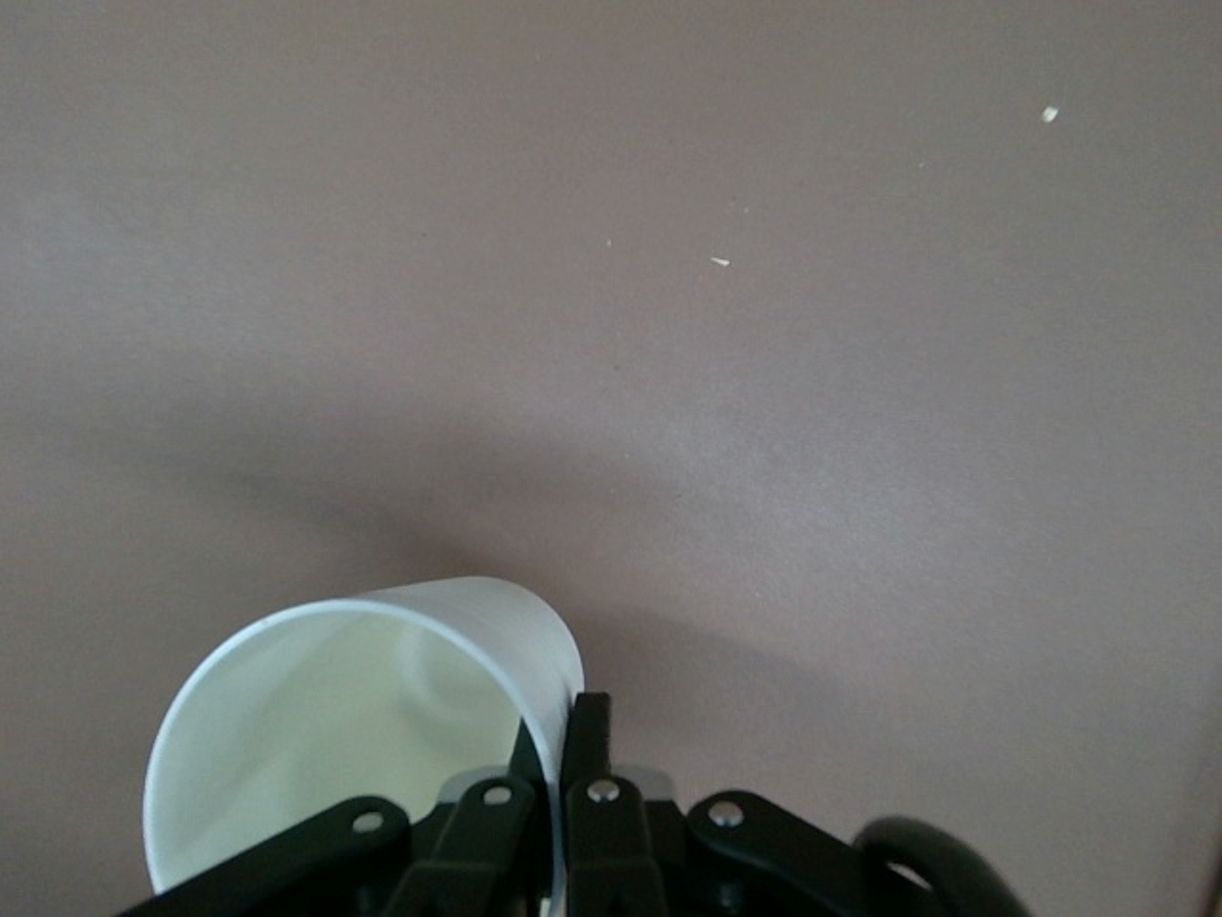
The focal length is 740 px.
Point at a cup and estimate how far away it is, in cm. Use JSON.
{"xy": [388, 692], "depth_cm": 19.6}
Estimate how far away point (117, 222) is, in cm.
26.3
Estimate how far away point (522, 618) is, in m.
0.175
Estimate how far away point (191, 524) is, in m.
0.258
